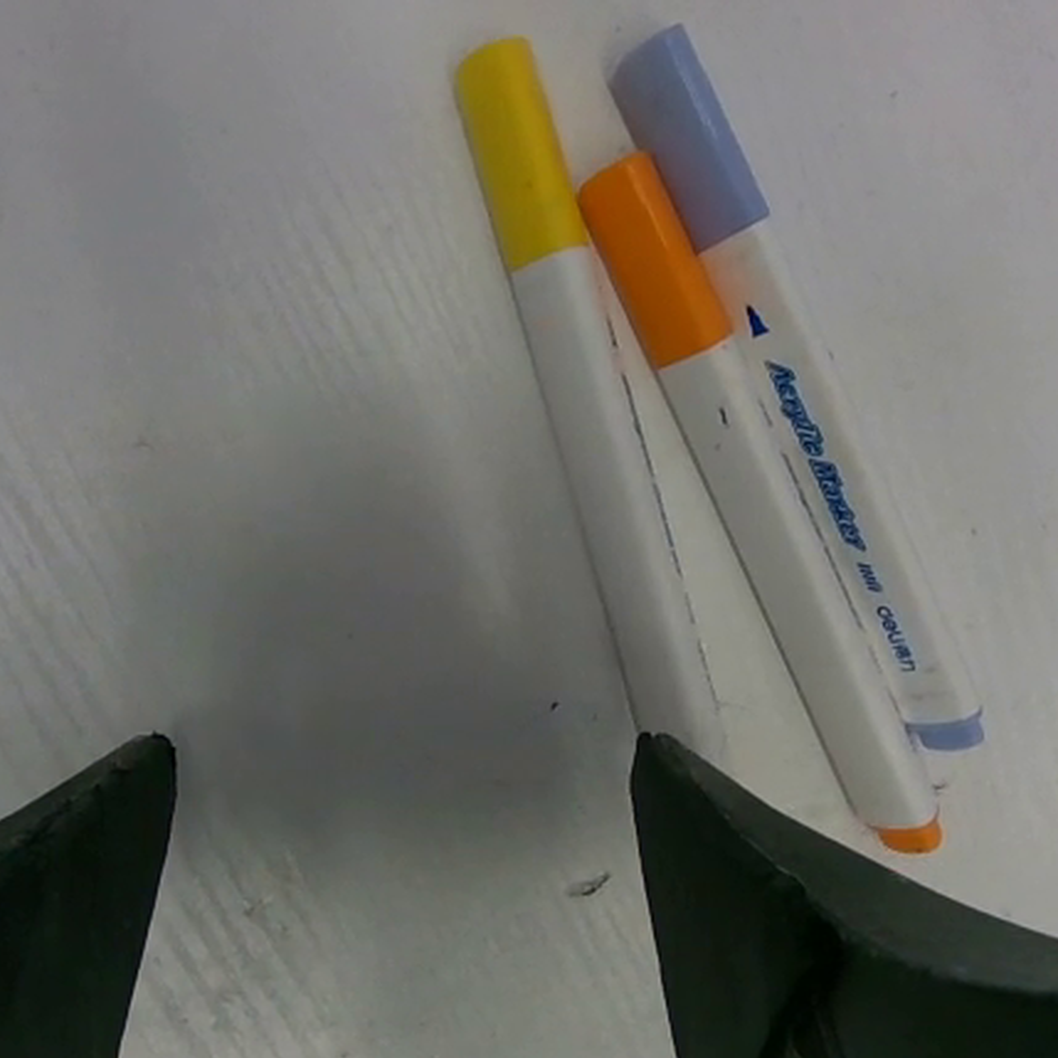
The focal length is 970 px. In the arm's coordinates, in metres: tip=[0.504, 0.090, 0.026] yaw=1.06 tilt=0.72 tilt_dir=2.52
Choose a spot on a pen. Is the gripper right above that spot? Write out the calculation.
Pen: pixel (664, 92)
Where the gripper would land: (413, 743)
Offset right in the image ≈ 0.037 m
Offset up in the image ≈ 0.098 m
Image right, in the arm's axes = (cos(yaw), sin(yaw)) = (cos(1.06), sin(1.06)) = (0.489, 0.872)
Image up, in the arm's axes = (-sin(yaw), cos(yaw)) = (-0.872, 0.489)
Move = offset right × image right + offset up × image up = 0.037 × (0.489, 0.872) + 0.098 × (-0.872, 0.489) = (-0.067, 0.080) m
Goal = tip + move = (0.504, 0.090) + (-0.067, 0.080) = (0.437, 0.170) m
Distance to move = √((-0.067)² + 0.080²) = 0.104 m
Lined up (within 0.02 m)? 0.104 ≥ 0.02, so no
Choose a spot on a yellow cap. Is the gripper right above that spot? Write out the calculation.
Yellow cap: pixel (516, 149)
Where the gripper would land: (413, 743)
Offset right in the image ≈ 0.014 m
Offset up in the image ≈ 0.089 m
Image right, in the arm's axes = (cos(yaw), sin(yaw)) = (cos(1.06), sin(1.06)) = (0.489, 0.872)
Image up, in the arm's axes = (-sin(yaw), cos(yaw)) = (-0.872, 0.489)
Move = offset right × image right + offset up × image up = 0.014 × (0.489, 0.872) + 0.089 × (-0.872, 0.489) = (-0.071, 0.056) m
Goal = tip + move = (0.504, 0.090) + (-0.071, 0.056) = (0.433, 0.146) m
Distance to move = √((-0.071)² + 0.056²) = 0.090 m
Lined up (within 0.02 m)? 0.090 ≥ 0.02, so no
